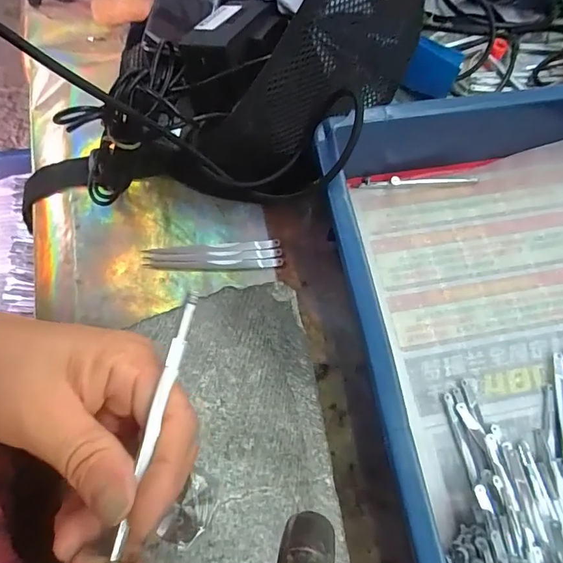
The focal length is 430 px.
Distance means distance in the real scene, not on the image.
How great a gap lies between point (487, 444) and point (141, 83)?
0.322 metres

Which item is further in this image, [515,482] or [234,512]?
[515,482]

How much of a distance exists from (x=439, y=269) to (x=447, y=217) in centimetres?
5.0

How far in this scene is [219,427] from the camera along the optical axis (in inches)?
9.91

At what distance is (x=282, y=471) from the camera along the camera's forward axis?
0.246 metres

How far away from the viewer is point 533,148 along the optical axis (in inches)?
14.86

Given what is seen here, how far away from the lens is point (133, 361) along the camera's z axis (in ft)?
0.588

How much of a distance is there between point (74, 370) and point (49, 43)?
0.404 m

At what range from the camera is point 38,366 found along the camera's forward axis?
17.3 cm

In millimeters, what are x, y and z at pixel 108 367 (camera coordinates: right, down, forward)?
(-72, 36, 177)

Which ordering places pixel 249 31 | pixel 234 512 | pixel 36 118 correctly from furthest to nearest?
pixel 36 118 → pixel 249 31 → pixel 234 512

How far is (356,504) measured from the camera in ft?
0.959

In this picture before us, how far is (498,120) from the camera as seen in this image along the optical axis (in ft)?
1.108

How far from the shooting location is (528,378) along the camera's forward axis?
32.3cm

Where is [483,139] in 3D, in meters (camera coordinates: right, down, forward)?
(0.165, -0.115, 0.356)

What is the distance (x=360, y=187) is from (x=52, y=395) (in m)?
0.284

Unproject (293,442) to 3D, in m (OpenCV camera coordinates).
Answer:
(0.007, 0.094, 0.251)

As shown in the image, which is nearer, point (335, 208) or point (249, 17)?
point (335, 208)

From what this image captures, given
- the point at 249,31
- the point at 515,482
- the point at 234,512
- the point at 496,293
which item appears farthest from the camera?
the point at 496,293

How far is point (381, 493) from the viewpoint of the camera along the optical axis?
11.91 inches

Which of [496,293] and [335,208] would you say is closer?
[335,208]

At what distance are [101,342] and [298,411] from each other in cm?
12.6

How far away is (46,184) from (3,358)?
24.4 cm
